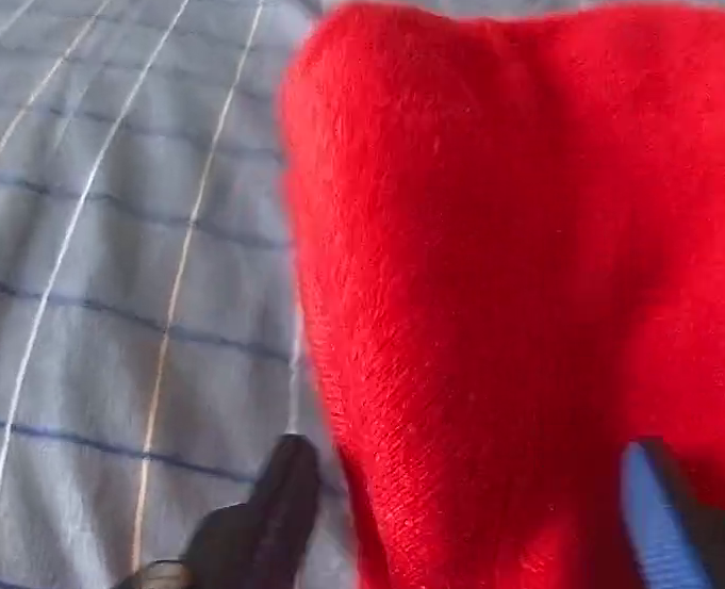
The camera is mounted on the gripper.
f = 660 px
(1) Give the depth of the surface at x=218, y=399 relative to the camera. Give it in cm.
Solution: About 22.2 cm from the camera.
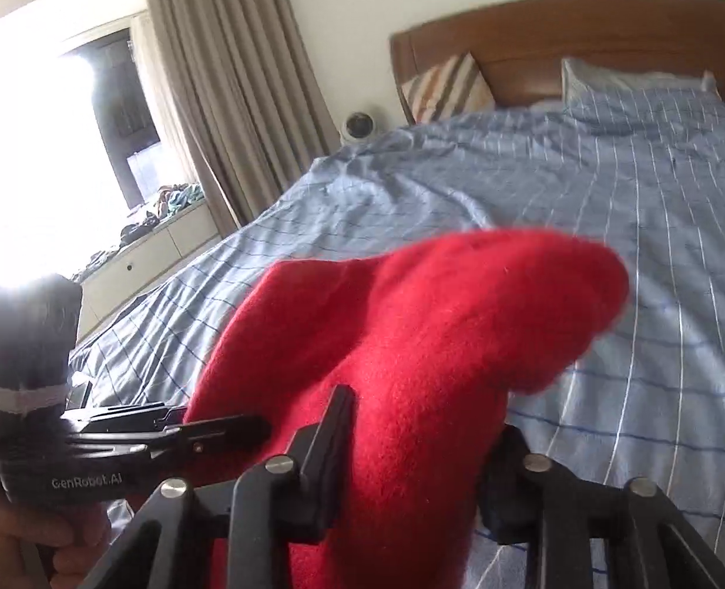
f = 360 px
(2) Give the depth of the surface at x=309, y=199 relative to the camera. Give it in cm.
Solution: About 102.3 cm from the camera.
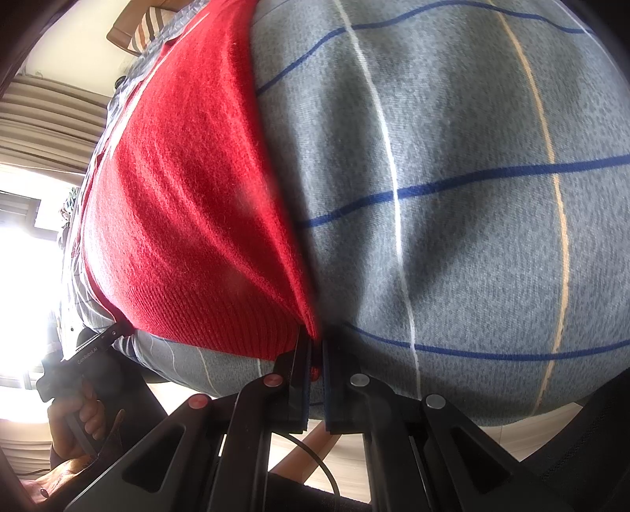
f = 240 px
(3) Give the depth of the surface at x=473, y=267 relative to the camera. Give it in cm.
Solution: About 5.6 cm from the camera.
